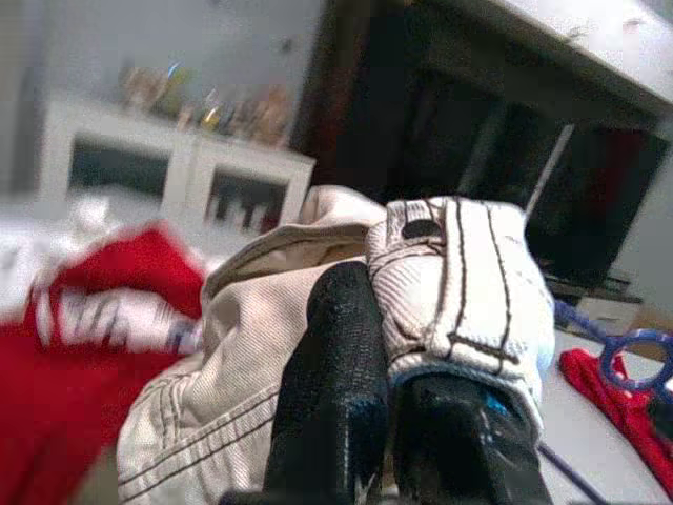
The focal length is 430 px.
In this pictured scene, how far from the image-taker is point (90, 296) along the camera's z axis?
17.05 inches

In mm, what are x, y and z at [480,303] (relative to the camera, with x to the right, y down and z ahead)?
(22, 8, 68)

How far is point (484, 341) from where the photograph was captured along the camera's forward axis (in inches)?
2.48

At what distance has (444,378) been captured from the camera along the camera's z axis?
0.062 meters

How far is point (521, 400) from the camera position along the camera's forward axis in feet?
0.204

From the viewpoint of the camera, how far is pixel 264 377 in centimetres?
11.1

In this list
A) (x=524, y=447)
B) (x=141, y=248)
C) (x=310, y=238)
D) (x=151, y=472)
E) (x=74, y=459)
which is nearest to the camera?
(x=524, y=447)

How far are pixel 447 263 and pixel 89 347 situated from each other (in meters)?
0.428

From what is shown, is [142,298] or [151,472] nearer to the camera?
[151,472]

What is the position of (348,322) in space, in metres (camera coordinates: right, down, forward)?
(0.001, 0.010, 0.066)

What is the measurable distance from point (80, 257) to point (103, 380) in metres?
0.132

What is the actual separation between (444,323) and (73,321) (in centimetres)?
44.9

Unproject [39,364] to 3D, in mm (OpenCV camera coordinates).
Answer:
(-274, 100, 390)

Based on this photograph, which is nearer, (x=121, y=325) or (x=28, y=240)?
(x=121, y=325)

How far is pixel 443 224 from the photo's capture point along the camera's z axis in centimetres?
8.7

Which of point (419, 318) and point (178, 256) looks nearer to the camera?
point (419, 318)

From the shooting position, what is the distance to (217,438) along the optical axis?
0.354 feet

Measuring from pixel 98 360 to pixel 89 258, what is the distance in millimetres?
104

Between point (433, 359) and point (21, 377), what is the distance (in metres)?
0.438

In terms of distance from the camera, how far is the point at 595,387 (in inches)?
26.71

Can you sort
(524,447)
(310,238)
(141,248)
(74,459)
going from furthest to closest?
(141,248), (74,459), (310,238), (524,447)

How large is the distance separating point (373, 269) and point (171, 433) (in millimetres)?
77

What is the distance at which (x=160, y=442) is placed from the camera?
0.116 metres
